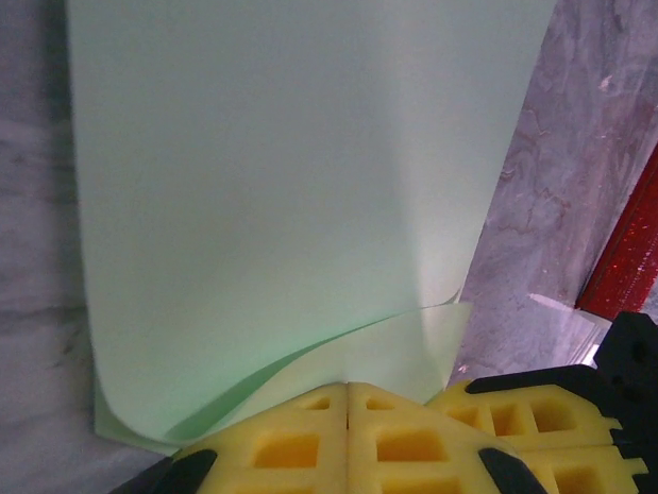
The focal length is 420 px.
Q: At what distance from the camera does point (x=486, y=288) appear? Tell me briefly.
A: 147 millimeters or so.
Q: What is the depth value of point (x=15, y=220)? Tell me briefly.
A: It's roughly 40 millimeters from the lens.
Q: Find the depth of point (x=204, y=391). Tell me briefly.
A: Estimated at 64 millimeters.
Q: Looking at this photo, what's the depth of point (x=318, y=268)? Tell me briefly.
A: It's roughly 75 millimeters from the lens.
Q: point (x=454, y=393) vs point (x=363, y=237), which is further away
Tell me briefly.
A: Point (x=454, y=393) is the farther one.
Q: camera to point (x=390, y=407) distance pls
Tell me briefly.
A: The camera is 77 millimeters from point (x=390, y=407).
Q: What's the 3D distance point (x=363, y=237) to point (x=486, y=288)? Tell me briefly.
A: About 83 millimeters, straight-line.
